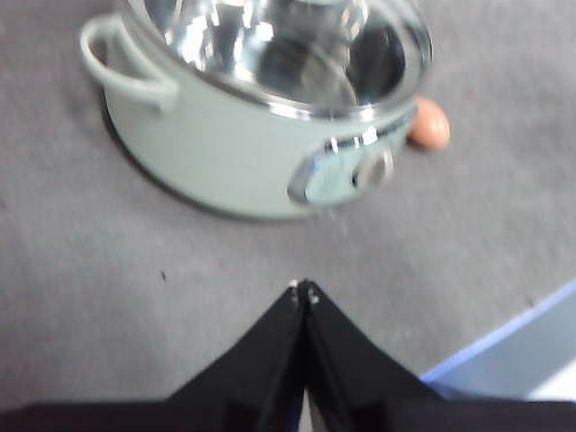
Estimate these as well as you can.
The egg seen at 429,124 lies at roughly 54.1cm from the camera.
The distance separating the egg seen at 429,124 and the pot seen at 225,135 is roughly 28.0cm.
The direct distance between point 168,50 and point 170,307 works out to 17.4cm.
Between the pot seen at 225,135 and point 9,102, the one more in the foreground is the pot seen at 225,135.
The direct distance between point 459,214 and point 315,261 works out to 17.2cm.
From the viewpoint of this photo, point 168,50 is 32.0cm away.
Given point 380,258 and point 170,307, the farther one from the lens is point 380,258.
